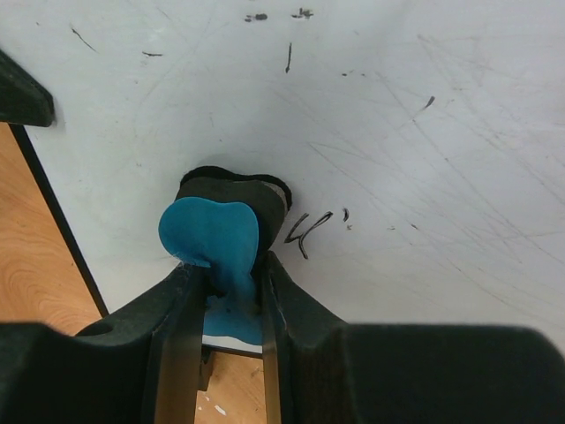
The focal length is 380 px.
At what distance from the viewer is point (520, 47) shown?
0.097 metres

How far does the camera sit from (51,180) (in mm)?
147

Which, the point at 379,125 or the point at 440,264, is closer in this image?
the point at 379,125

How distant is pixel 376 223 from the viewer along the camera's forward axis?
0.468ft

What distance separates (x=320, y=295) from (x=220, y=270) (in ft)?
0.240

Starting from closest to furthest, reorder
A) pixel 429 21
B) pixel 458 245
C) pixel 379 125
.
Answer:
1. pixel 429 21
2. pixel 379 125
3. pixel 458 245

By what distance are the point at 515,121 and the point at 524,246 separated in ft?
0.176

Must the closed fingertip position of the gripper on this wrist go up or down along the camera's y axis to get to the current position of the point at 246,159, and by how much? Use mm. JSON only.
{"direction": "up", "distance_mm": 37}

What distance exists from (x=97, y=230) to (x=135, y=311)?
94 millimetres

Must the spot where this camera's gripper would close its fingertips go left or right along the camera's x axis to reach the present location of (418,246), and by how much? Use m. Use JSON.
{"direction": "right", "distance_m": 0.070}

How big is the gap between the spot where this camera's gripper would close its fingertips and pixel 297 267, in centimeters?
3.0

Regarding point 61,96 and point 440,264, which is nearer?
point 61,96

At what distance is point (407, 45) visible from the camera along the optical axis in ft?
0.326

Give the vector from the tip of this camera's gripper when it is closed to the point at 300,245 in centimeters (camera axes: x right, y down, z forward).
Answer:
(2.6, -0.5, 0.6)

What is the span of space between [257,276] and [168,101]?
0.063 metres

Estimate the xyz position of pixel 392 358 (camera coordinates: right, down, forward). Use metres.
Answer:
(0.010, 0.013, 0.034)

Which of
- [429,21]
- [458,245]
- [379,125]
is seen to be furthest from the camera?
[458,245]

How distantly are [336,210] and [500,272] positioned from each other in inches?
2.75

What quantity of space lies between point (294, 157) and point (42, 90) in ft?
0.279

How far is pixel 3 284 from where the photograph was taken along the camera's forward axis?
0.823ft

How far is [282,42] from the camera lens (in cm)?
10.2

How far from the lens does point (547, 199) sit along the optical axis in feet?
0.420

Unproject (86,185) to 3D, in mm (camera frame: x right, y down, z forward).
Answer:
(-79, -11, 146)

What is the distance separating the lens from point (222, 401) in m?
0.242

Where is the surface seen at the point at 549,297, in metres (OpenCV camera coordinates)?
(0.106, 0.034, 0.160)

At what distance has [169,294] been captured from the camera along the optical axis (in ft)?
0.317
